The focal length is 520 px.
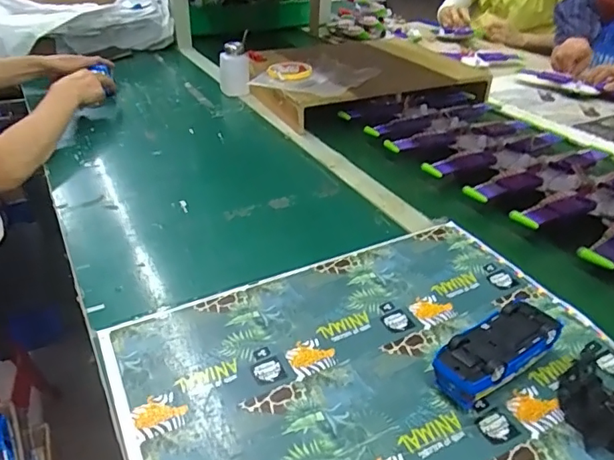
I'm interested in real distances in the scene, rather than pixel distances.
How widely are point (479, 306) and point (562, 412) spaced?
0.462ft

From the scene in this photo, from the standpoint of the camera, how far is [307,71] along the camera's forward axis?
1026 mm

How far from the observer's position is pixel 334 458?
412mm

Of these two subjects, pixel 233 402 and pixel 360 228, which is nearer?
pixel 233 402

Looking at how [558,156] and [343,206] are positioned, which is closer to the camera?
[343,206]

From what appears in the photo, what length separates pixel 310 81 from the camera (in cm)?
101.0

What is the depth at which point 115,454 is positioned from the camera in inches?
56.68

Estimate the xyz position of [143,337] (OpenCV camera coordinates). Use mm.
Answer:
(-166, 109, 526)

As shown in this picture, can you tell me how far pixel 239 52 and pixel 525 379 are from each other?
88.1 cm

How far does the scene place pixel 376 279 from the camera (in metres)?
0.600

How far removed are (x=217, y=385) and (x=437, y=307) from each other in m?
0.245

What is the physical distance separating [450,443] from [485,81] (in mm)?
863

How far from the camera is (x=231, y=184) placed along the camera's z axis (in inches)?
32.52

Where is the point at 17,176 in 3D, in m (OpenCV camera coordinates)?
(-0.443, -0.082, 0.794)

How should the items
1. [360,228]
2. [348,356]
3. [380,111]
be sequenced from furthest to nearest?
[380,111] > [360,228] > [348,356]

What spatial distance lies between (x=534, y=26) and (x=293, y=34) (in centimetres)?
78.3

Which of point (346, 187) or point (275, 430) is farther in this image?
point (346, 187)

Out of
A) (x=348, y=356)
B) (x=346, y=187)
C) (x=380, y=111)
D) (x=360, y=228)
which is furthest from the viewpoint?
(x=380, y=111)

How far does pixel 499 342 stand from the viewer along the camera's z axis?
462mm

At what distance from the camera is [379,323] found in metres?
0.542

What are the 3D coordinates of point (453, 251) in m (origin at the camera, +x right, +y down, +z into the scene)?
(0.181, 0.027, 0.643)

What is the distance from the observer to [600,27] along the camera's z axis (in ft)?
4.385

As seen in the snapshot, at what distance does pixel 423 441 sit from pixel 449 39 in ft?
4.589
